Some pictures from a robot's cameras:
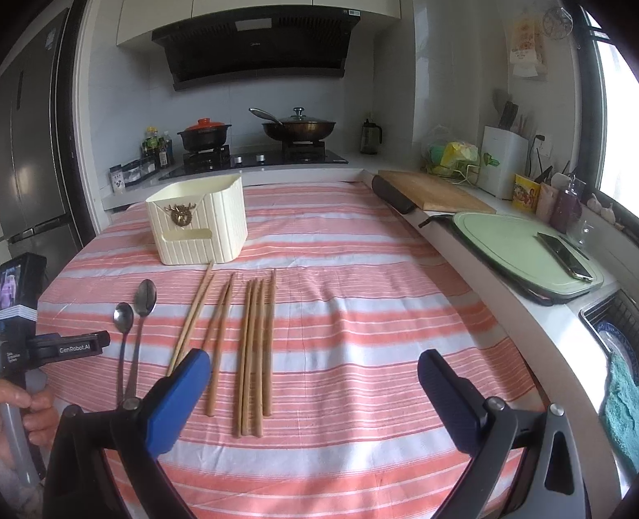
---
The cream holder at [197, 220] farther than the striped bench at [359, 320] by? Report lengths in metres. 0.064 meters
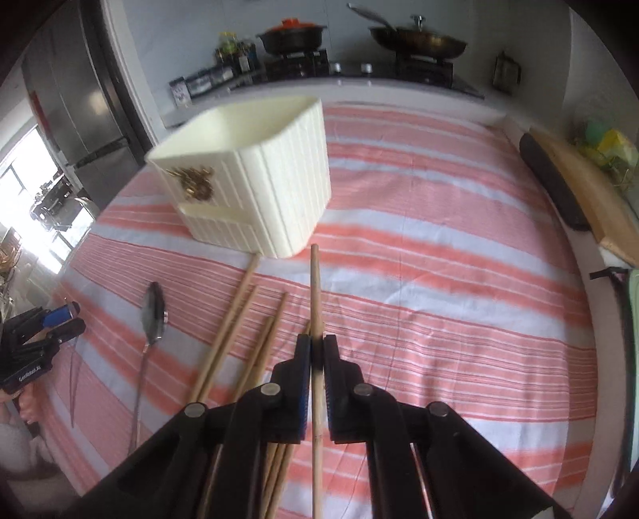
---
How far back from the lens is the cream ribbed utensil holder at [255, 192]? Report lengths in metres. 0.168 meters
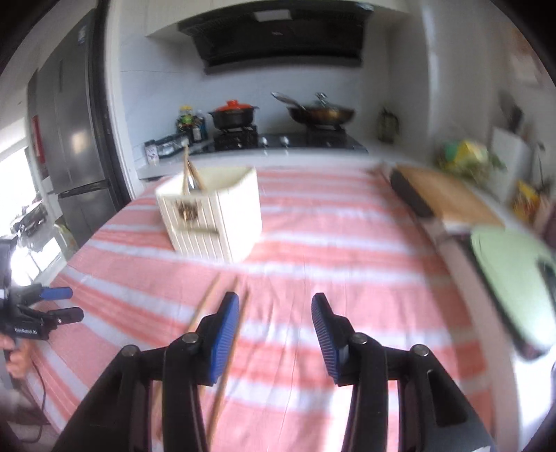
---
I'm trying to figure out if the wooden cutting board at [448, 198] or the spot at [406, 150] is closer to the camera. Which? the wooden cutting board at [448, 198]
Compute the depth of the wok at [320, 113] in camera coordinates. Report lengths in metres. 0.744 meters
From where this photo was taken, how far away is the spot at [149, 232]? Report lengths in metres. 0.446 meters
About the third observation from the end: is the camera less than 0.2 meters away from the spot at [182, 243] no
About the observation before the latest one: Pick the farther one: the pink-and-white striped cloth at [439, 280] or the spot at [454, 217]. the spot at [454, 217]
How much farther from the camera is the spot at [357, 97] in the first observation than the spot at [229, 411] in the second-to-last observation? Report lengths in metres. 1.109 meters
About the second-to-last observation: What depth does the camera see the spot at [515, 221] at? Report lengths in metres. 0.233 meters
